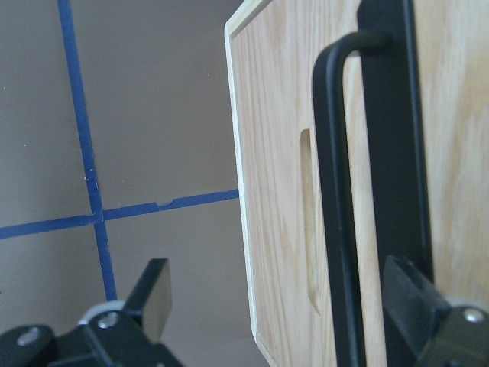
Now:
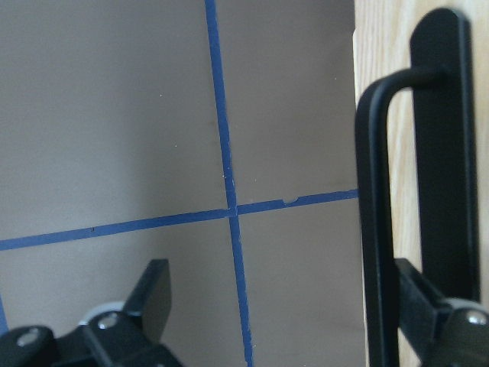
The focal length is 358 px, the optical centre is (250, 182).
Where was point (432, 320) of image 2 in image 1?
on the gripper
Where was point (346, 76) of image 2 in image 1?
[219, 73]
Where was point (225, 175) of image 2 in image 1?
[87, 177]
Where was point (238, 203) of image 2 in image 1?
[103, 208]
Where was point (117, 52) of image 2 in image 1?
out of view
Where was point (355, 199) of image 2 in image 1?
[235, 200]
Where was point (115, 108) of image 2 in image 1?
out of view
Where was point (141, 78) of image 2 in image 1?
out of view
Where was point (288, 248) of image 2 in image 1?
[164, 255]
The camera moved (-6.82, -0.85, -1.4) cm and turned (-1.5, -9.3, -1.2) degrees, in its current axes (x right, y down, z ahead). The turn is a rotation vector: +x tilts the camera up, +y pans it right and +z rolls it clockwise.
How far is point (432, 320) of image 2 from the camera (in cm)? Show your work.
In image 1: it moves with the camera, so can't triangulate
Estimated depth ≈ 10.8 cm
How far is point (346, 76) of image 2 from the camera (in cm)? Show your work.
In image 1: (219, 73)
Lens distortion: small
With the camera's turn undone = (219, 73) rotated by (1.5, 9.3, 1.2) degrees = (280, 63)
Shift in x = 280 − 346 = -66 px
Pixels from centre = 280 − 250 = 30 px
Depth = (focal length × move right − pixels from centre × move ahead) ÷ shift = (358 × (-6.82) − 30 × (-1.4)) ÷ (-66) = (-2441.56 − (-42)) ÷ (-66) = -2399.56 ÷ (-66) = 36.4 cm
